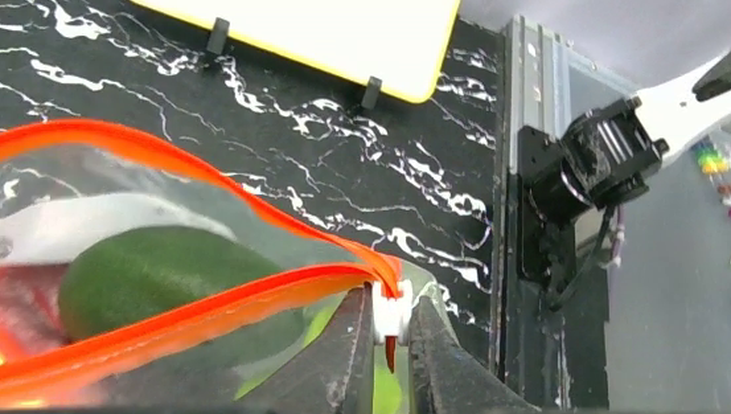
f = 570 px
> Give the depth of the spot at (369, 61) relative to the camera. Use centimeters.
55.6
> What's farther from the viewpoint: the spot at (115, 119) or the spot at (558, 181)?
spot at (558, 181)
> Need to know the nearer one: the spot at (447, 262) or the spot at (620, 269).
spot at (447, 262)
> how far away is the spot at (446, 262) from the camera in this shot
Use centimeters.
52.8
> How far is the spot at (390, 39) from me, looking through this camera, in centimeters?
56.0
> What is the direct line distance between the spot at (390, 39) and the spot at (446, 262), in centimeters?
22.2
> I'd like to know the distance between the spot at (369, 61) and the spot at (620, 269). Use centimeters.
35.5
